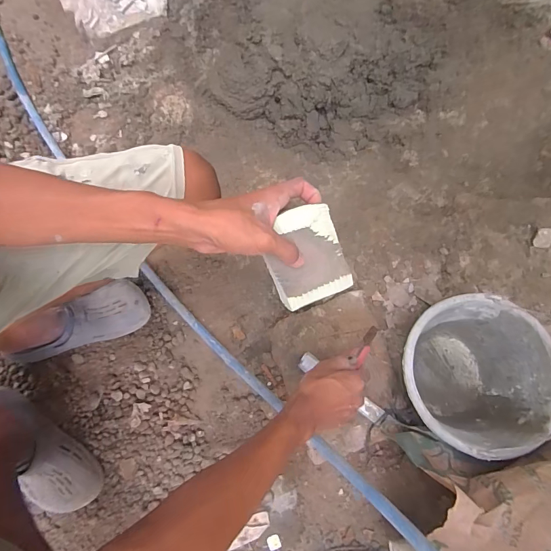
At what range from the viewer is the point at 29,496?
0.71 m

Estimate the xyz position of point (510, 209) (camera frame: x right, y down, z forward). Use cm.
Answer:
(52.5, -14.5, 86.0)

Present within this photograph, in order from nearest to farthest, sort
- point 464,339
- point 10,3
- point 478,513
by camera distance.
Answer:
point 478,513
point 464,339
point 10,3

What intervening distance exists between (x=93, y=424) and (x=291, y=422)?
0.50 meters

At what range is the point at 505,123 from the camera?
95.1 centimetres

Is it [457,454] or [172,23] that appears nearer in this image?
[457,454]

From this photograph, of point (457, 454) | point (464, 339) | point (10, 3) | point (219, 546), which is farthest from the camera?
point (10, 3)

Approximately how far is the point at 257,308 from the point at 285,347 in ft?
0.39

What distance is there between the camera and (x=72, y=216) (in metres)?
0.36

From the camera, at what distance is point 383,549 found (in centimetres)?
73.4

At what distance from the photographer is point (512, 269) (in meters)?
0.83

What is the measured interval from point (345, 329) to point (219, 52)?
721 millimetres

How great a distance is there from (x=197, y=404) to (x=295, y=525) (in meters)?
0.30

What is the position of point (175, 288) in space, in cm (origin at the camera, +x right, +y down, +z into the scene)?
(-21.0, 2.8, 81.6)

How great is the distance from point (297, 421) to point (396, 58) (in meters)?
0.86

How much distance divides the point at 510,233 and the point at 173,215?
77.8cm

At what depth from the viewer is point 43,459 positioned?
0.68 meters

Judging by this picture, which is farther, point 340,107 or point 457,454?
point 340,107

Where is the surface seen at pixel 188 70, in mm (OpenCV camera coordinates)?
(-204, -478, 920)

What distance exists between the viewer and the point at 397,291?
31.29 inches

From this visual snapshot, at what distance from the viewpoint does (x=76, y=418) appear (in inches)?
30.02

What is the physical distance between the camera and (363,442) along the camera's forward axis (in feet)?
2.24

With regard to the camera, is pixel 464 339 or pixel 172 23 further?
pixel 172 23
